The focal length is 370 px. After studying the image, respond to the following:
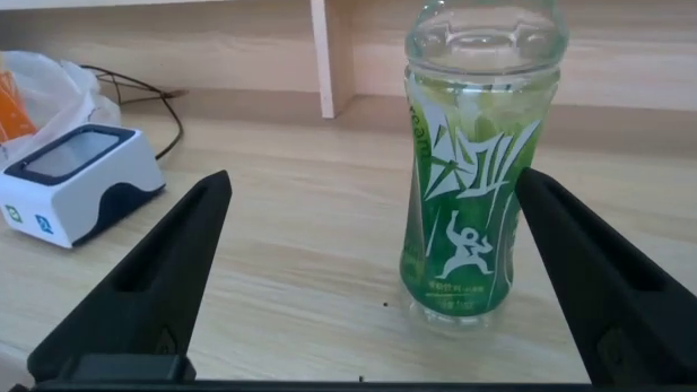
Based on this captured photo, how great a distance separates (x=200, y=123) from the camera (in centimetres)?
56.5

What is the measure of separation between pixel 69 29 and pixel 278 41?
0.481m

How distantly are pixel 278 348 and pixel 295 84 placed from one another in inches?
19.67

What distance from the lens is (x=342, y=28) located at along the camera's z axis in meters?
0.521

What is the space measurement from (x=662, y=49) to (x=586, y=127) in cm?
12.6

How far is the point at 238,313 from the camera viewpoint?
26.3 cm

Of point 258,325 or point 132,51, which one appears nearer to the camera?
point 258,325

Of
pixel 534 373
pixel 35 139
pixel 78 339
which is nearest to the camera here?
pixel 78 339

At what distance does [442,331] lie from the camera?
9.31 inches

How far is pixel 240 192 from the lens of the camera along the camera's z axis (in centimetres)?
39.4

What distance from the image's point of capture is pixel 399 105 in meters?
0.542

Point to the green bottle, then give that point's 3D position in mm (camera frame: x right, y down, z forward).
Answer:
[469,186], at (52, -4, 161)

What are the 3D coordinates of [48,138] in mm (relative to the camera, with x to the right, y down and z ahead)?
(-353, -68, 439)

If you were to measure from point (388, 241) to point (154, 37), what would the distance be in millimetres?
637

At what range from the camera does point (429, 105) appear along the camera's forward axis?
0.150m

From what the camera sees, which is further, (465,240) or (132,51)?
(132,51)

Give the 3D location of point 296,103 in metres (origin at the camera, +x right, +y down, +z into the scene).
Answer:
(-0.082, -0.147, 0.594)

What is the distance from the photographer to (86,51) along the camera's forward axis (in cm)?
77.4
